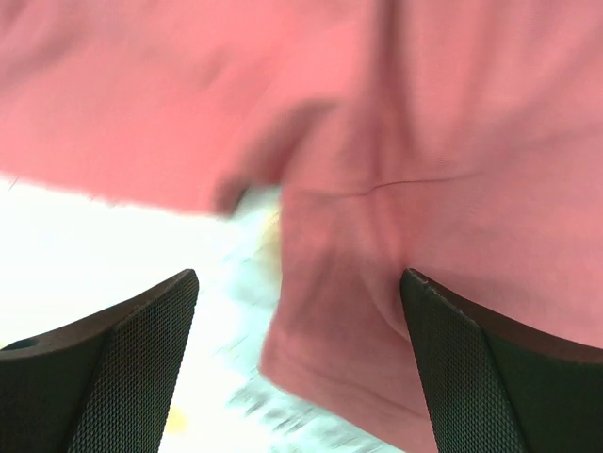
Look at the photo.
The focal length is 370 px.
Looking through the camera, pixel x=116, y=62 is about 182 millimeters away.
The range from the camera to pixel x=459, y=336 is 95 millimeters.
In this image, the depth of pixel x=299, y=379 is roughly 177 millimeters.
Of pixel x=582, y=151 and pixel x=114, y=27, the camera is farther from pixel x=114, y=27.
